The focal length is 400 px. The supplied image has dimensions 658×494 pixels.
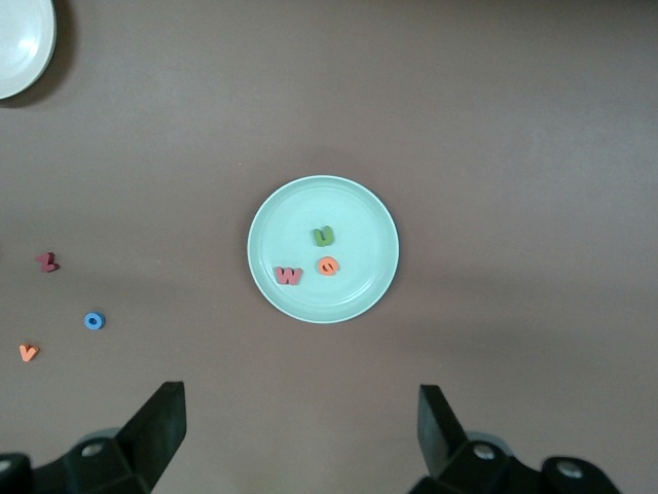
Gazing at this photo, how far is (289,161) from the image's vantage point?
527 millimetres

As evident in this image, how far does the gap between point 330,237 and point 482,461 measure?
1.461 ft

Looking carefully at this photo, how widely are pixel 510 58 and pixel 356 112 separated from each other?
0.206 meters

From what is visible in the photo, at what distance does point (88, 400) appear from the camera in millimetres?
598

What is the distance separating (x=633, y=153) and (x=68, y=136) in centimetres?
75.0

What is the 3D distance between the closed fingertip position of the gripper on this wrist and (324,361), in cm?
42.9

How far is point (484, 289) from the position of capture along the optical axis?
55.6 cm

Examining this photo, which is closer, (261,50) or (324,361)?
(261,50)

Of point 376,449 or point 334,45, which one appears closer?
point 334,45

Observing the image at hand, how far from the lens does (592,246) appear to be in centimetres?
54.2

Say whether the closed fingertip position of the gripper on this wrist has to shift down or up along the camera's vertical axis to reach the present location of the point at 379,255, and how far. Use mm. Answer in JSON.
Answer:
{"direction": "up", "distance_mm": 50}

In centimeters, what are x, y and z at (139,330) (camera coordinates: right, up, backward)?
(-28.0, -12.0, -57.6)

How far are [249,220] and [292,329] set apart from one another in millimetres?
167

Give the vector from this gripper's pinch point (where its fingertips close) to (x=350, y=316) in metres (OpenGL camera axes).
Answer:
(0.036, -0.033, -0.380)

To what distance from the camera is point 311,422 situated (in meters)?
0.598

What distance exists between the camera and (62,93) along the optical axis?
1.692ft

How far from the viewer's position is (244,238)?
54.8 centimetres

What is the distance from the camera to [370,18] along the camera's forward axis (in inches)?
19.46

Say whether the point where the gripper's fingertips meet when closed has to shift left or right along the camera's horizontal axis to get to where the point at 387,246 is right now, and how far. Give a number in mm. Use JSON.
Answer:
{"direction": "right", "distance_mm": 85}

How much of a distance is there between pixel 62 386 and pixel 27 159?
335mm

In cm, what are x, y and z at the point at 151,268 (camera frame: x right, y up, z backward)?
(-25.3, -2.7, -55.8)

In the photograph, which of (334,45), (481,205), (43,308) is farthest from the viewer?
(43,308)

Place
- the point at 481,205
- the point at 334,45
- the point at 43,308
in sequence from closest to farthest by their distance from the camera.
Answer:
the point at 334,45 < the point at 481,205 < the point at 43,308

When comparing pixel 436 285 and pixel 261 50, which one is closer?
pixel 261 50

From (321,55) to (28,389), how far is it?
646 mm

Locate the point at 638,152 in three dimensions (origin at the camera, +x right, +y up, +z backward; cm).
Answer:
(40.5, 12.6, -51.9)

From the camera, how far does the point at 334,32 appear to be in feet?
1.633
